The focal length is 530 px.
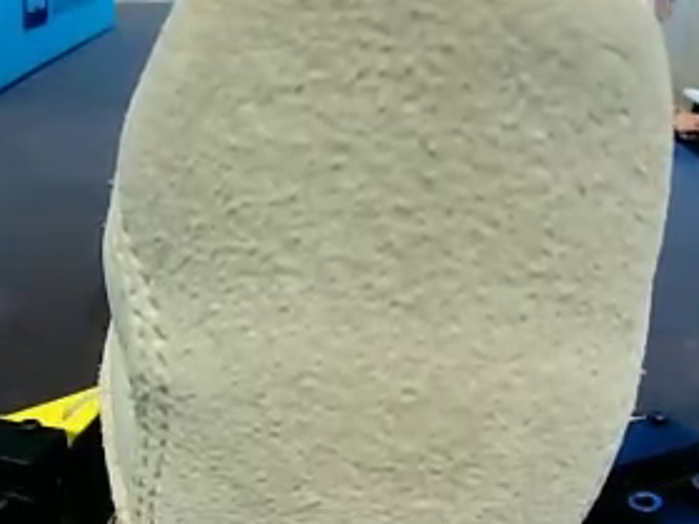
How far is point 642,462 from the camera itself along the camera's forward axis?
6.9cm

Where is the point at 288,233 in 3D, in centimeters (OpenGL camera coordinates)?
(-0.5, 0.2, -4.5)

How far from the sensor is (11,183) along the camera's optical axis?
233mm

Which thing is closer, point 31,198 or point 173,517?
point 173,517

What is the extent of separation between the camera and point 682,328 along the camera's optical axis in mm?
199

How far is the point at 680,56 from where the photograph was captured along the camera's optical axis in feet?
6.825

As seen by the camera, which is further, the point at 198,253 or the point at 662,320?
the point at 662,320

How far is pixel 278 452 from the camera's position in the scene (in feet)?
0.160

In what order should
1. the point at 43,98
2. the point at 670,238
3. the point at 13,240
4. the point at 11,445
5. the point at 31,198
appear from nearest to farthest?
the point at 11,445 < the point at 13,240 < the point at 31,198 < the point at 670,238 < the point at 43,98

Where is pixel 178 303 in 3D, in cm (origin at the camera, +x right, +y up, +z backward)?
(-1.6, -0.4, -4.8)

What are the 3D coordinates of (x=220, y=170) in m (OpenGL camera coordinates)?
(-0.011, 0.008, -0.044)

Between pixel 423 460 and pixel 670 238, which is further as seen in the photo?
pixel 670 238

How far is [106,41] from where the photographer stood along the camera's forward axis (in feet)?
1.799

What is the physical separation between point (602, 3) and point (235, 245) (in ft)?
0.131

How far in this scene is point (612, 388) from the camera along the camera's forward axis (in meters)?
0.052

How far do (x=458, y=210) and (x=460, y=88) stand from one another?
10 millimetres

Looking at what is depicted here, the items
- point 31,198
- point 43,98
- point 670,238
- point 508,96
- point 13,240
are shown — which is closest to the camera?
point 508,96

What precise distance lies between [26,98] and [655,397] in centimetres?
44.5

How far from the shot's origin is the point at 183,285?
4.8 cm

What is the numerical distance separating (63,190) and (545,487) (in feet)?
0.825

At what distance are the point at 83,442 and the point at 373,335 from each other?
0.192 feet

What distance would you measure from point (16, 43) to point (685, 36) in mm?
2701

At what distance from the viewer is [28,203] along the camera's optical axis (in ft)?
0.720
